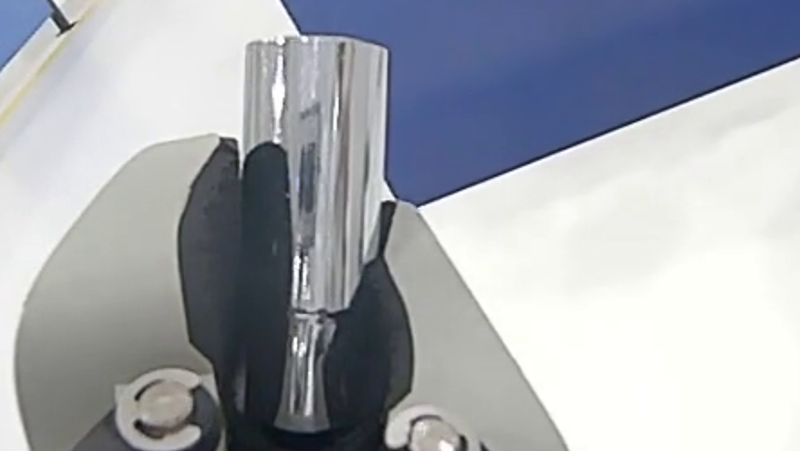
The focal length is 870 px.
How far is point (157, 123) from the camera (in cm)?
323.8
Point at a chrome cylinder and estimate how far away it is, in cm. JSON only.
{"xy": [314, 195], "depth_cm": 10.6}
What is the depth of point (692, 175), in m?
0.551
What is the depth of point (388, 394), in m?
0.098
